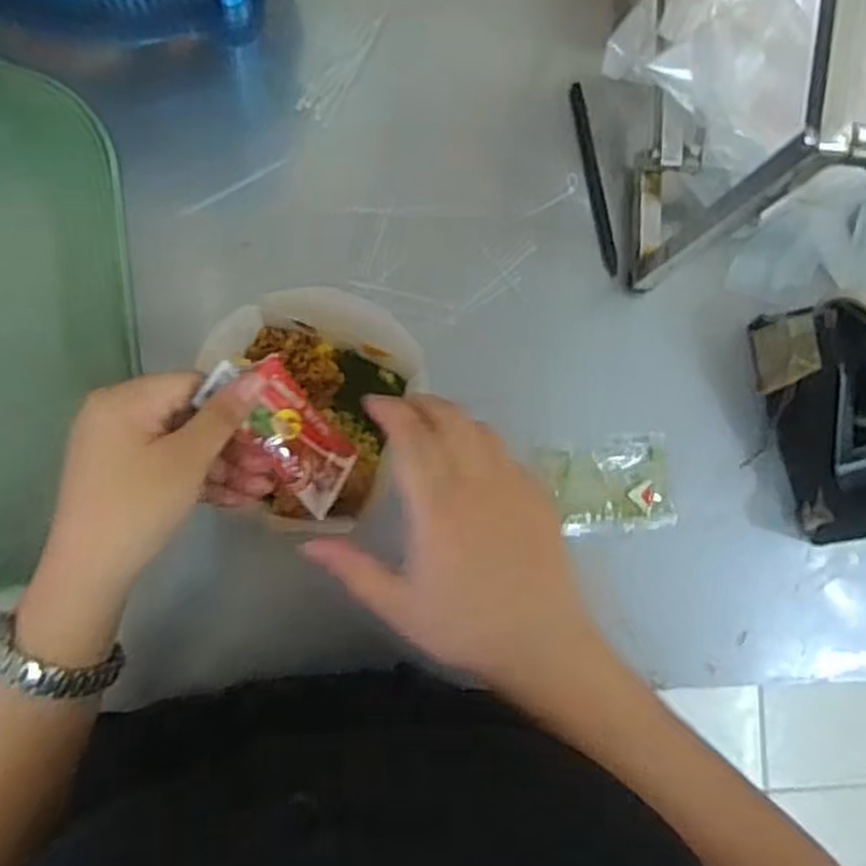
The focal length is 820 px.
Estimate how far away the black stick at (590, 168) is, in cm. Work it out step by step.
Edges: (573, 82), (614, 277)
Real span ≈ 14.2 cm
Apparent span = √((614 - 573)² + (277 - 82)²) = 199 px
Depth = focal length × real span / apparent span = 820 × 14.2 / 199 = 58.5 cm
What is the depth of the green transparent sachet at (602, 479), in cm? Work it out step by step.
Edges: (532, 469), (666, 453)
Real span ≈ 9.2 cm
Apparent span = √((666 - 532)² + (469 - 453)²) = 135 px
Depth = focal length × real span / apparent span = 820 × 9.2 / 135 = 55.9 cm
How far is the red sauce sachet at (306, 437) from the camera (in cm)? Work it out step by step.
Edges: (251, 368), (344, 486)
Real span ≈ 7.3 cm
Apparent span = √((344 - 251)² + (486 - 368)²) = 150 px
Depth = focal length × real span / apparent span = 820 × 7.3 / 150 = 39.9 cm
